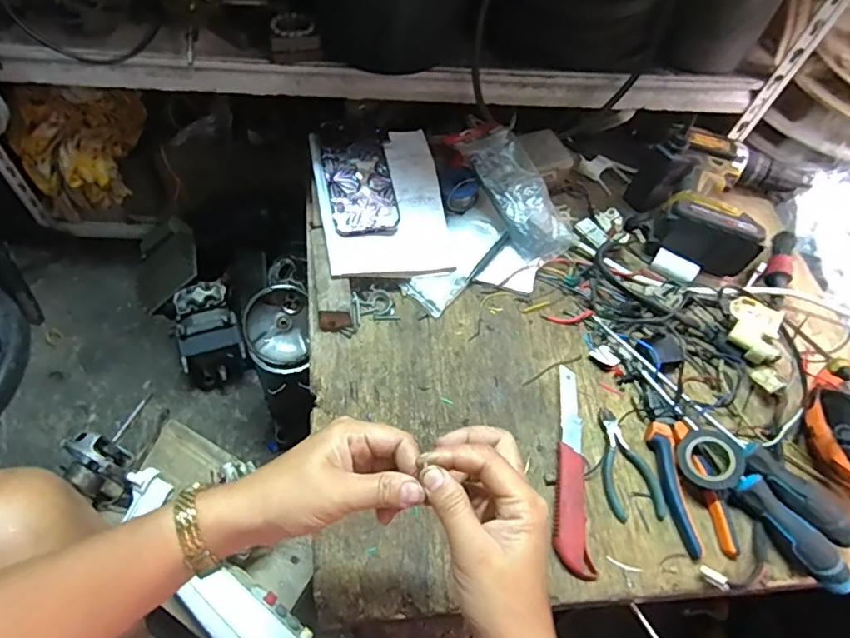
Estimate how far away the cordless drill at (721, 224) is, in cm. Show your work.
Opposite edges: (674, 134), (803, 188)
Real span parallel to the image plane ~ 18.5 cm
Span in pixels = sqrt((803 - 674)**2 + (188 - 134)**2) = 140 px
Focal length ~ 540 px
Depth = focal length * real span / span in pixels = 540 * 18.5 / 140 = 71.4 cm
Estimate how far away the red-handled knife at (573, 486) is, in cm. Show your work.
Opposite edges: (559, 366), (580, 579)
Real span parallel to the image plane ~ 21.7 cm
Span in pixels = sqrt((580 - 559)**2 + (579 - 366)**2) = 214 px
Depth = focal length * real span / span in pixels = 540 * 21.7 / 214 = 54.8 cm
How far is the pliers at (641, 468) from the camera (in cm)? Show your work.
Opposite edges: (601, 409), (663, 520)
Real span parallel to the image plane ~ 13.1 cm
Span in pixels = sqrt((663 - 601)**2 + (520 - 409)**2) = 127 px
Depth = focal length * real span / span in pixels = 540 * 13.1 / 127 = 55.7 cm
